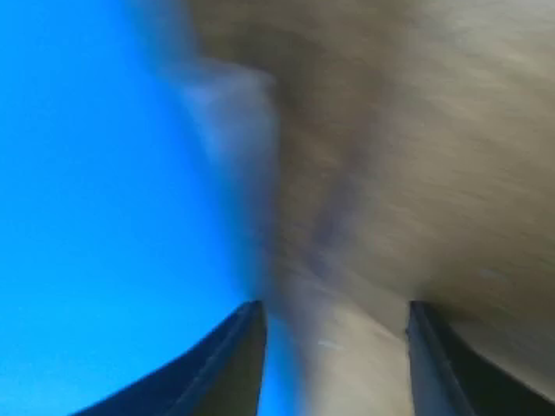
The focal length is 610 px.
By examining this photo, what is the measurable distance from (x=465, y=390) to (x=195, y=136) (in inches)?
3.95

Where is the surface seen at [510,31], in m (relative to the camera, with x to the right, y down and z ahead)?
(0.037, -0.028, 0.095)

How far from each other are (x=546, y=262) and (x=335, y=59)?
0.059 m

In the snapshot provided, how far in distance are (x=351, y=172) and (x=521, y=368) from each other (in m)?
0.061

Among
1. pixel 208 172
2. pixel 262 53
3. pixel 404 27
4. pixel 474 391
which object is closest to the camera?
pixel 474 391

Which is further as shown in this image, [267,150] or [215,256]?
[215,256]

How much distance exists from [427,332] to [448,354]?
1.3 cm

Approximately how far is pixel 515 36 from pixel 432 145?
2.9 cm

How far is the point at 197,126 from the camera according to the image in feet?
0.525

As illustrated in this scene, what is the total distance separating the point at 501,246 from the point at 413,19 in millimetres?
49

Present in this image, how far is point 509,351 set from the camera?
0.136m

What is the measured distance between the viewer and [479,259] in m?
0.127

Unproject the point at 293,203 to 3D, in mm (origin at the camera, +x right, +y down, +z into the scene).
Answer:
(5, -1, 165)

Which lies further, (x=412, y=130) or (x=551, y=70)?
(x=412, y=130)

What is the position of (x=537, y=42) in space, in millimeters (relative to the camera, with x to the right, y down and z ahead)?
(41, -26, 93)

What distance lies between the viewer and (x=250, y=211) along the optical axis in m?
0.181

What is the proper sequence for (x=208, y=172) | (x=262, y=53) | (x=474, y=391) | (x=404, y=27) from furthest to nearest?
(x=208, y=172)
(x=262, y=53)
(x=404, y=27)
(x=474, y=391)

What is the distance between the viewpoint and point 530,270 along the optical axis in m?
0.119

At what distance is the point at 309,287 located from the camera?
18.4 centimetres

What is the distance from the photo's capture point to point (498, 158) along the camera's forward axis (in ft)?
0.360

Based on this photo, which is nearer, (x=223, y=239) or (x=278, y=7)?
(x=278, y=7)

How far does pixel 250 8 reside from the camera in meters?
0.135

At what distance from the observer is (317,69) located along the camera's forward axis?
13.1cm
